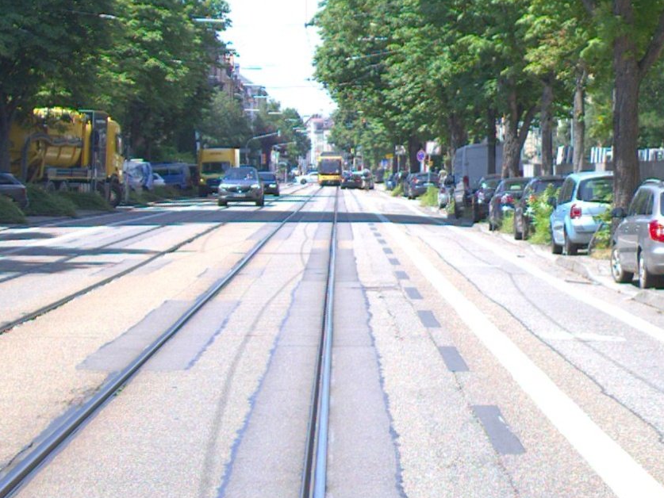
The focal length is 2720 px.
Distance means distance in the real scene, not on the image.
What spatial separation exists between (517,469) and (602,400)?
4.63 meters

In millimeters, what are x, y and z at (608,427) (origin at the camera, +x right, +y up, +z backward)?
(1642, -1049, -16141)

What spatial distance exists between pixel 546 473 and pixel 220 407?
407cm

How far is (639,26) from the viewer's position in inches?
1766

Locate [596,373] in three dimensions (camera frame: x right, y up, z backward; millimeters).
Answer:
(2017, -937, -20659)

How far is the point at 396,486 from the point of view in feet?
42.2

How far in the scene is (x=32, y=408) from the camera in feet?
55.2

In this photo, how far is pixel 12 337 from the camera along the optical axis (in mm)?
23736

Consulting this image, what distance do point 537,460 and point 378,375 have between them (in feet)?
19.4

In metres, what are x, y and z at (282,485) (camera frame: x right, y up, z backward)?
(-0.23, -1.11, -12.85)

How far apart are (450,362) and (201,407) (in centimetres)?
436

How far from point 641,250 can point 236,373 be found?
20.3 metres

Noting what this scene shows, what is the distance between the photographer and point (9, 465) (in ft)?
45.1

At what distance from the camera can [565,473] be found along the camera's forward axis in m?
13.5

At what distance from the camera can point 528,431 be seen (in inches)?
608

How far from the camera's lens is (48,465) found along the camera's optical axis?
13.8 metres

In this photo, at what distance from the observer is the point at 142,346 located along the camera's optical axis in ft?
74.8
